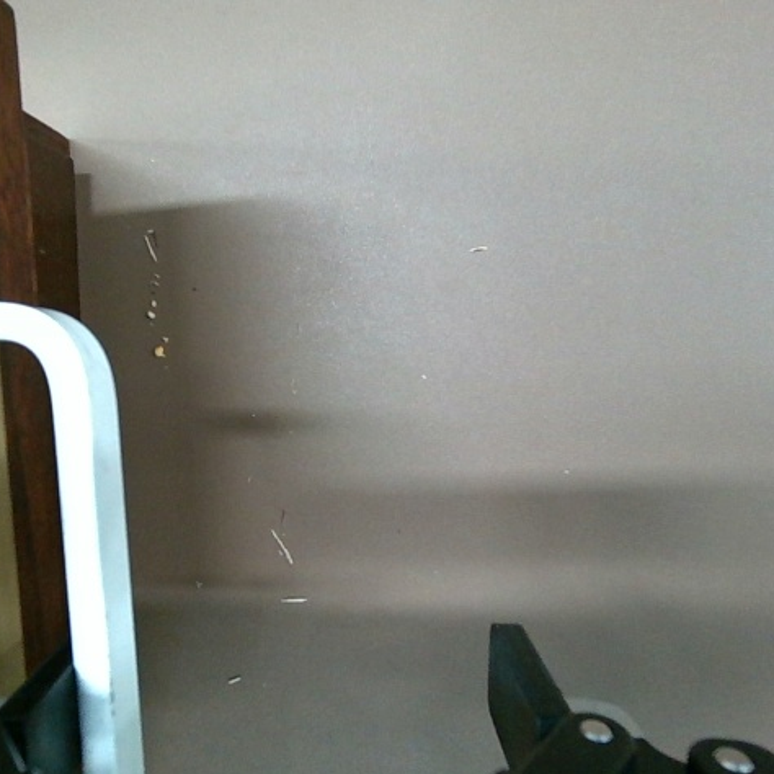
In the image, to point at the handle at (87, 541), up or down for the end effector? up
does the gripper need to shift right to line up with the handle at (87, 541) no
